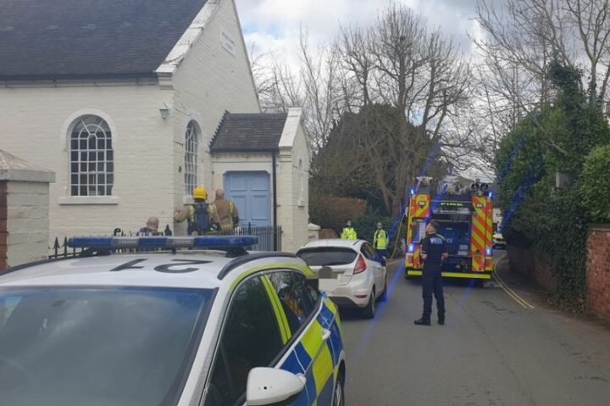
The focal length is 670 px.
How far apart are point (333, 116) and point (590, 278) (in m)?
25.2

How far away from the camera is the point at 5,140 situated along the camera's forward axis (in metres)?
17.1

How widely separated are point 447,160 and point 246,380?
109 ft

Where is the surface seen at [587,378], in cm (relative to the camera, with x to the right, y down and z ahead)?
(332, 206, 793)

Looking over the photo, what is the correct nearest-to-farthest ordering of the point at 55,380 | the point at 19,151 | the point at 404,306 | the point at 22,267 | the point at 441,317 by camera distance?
1. the point at 55,380
2. the point at 22,267
3. the point at 441,317
4. the point at 404,306
5. the point at 19,151

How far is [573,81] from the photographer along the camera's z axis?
15047 millimetres

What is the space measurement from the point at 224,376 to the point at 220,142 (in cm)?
1687

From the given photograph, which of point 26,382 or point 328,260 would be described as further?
point 328,260

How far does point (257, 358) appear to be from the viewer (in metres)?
3.52

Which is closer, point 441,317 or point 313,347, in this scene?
point 313,347

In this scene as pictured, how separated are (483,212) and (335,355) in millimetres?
14218

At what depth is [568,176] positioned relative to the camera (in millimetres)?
15445

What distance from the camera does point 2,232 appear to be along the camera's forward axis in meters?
7.81

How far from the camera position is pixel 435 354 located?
9.25 metres

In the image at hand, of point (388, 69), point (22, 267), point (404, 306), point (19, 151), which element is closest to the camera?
point (22, 267)

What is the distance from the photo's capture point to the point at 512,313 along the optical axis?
13.7 metres

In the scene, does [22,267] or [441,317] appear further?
[441,317]

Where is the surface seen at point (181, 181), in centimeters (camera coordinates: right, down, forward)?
(-312, -54, 1705)

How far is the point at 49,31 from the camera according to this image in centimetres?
1884

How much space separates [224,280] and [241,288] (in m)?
0.17

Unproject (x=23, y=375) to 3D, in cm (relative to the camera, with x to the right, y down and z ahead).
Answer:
(-129, 78, 308)

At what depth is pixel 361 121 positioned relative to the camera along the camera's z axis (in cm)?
3600

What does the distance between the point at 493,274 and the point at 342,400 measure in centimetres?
2033
